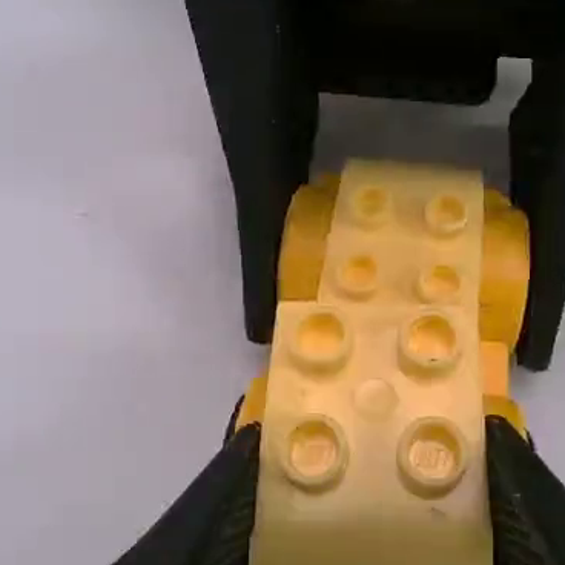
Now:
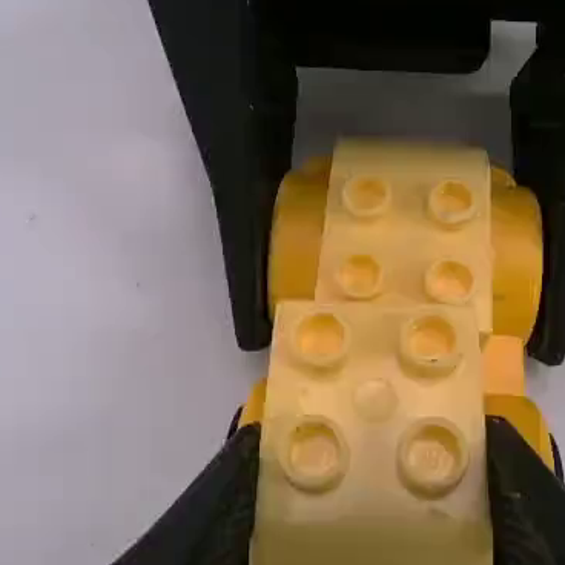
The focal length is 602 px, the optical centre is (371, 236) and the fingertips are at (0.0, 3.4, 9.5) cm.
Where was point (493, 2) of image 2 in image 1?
[489, 38]
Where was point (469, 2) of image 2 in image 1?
[468, 38]
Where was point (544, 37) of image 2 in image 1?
[536, 72]
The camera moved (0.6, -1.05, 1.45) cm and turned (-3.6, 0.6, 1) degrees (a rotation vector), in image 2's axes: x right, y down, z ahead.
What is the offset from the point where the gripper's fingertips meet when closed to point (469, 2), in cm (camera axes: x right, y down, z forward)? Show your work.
Match in image 1: (468, 38)
Lens distortion: small
With the camera's turn undone = (468, 38) rotated by (3.6, -0.6, -1) degrees = (460, -6)
Shift in x = 460 - 469 = -9 px, too small to triangulate
Depth ~ 12.7 cm
Right of the camera = (x - centre x) * depth / focal length = (469 - 371) * 12.7 / 602 = 2.1 cm
Down from the camera = (y - centre y) * depth / focal length = (2 - 236) * 12.7 / 602 = -4.9 cm
From the fingertips = (right, down, depth) - fingertips = (2.1, -4.9, 12.7) - (0.0, 3.4, 9.5) = (2.1, -8.3, 3.2) cm
Between the fingers? no
